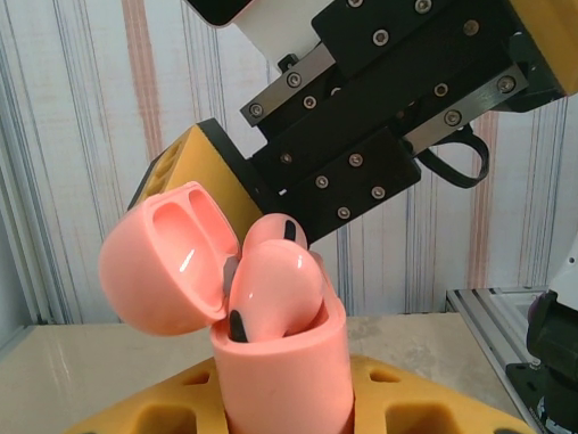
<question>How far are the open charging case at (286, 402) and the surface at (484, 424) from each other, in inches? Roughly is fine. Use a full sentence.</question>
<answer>The real-world distance between the open charging case at (286, 402) and the surface at (484, 424) is approximately 1 inch.</answer>
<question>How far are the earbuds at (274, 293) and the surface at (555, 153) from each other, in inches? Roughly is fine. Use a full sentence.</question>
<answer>The real-world distance between the earbuds at (274, 293) and the surface at (555, 153) is approximately 30 inches.</answer>
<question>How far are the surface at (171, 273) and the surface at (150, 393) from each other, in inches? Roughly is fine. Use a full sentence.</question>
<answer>The real-world distance between the surface at (171, 273) and the surface at (150, 393) is approximately 1 inch.</answer>
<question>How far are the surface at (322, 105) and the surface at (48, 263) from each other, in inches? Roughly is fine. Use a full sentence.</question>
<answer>The real-world distance between the surface at (322, 105) and the surface at (48, 263) is approximately 31 inches.</answer>
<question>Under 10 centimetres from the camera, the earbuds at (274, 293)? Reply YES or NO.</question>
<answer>YES</answer>
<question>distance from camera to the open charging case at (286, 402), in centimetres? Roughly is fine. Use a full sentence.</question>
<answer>From the viewpoint of this photo, the open charging case at (286, 402) is 6 centimetres away.</answer>
